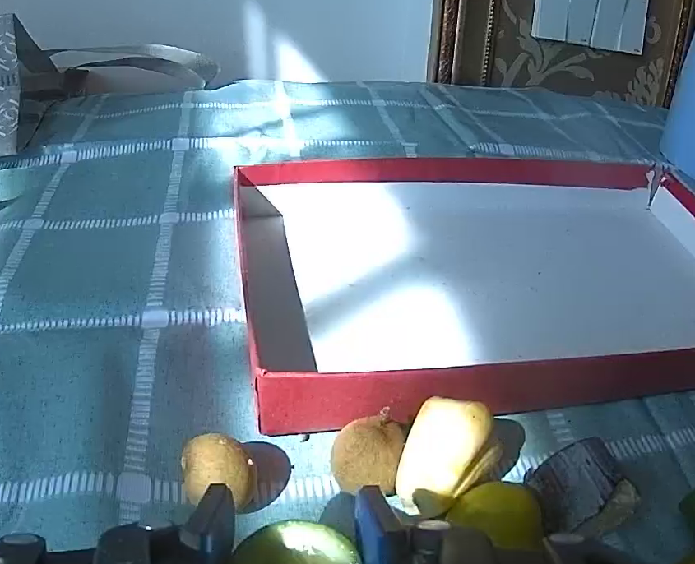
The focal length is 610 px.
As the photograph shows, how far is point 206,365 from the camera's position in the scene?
26.8 cm

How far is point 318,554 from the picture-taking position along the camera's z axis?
0.122 metres

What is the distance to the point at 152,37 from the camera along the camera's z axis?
2.302 ft

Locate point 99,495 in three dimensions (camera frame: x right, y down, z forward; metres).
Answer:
(-0.089, 0.076, 0.199)

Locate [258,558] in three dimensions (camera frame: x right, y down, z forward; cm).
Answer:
(-1.9, 6.0, 12.2)

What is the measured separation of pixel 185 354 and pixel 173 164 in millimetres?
210

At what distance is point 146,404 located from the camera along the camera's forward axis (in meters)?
0.243

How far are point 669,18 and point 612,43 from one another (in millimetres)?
111

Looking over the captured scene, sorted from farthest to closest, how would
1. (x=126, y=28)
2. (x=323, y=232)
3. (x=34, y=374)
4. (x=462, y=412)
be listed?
1. (x=126, y=28)
2. (x=323, y=232)
3. (x=34, y=374)
4. (x=462, y=412)

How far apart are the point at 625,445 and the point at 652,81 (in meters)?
0.706

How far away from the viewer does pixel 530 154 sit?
1.642ft

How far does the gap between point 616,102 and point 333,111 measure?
1.213 feet

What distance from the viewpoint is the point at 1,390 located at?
0.241 meters

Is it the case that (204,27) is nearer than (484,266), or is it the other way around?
(484,266)

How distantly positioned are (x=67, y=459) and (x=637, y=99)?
2.766ft

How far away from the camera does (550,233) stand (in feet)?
1.260

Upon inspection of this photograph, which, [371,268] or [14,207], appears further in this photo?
[14,207]

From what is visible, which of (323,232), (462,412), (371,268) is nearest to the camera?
(462,412)

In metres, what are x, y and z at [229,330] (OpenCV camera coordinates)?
(-0.056, 0.023, 0.288)

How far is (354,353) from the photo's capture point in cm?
27.8

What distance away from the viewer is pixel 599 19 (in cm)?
69.8

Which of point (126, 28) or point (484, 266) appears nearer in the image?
point (484, 266)

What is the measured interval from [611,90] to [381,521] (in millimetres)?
810
